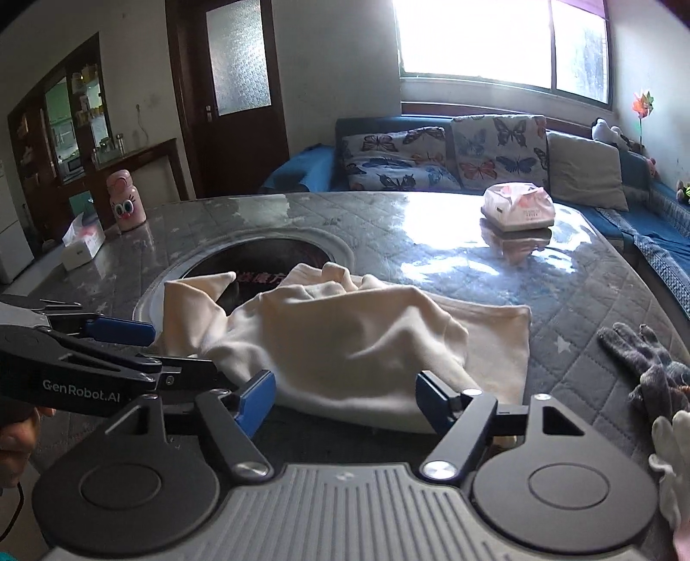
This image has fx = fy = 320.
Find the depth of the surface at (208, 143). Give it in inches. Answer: about 86.5 in
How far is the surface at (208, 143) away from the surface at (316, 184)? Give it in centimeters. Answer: about 144.9 cm
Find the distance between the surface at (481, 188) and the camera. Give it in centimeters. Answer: about 161.3 cm
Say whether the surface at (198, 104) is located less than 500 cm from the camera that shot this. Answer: yes
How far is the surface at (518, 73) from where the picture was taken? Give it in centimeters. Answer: about 190.9 cm
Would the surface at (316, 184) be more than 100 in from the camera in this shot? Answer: no
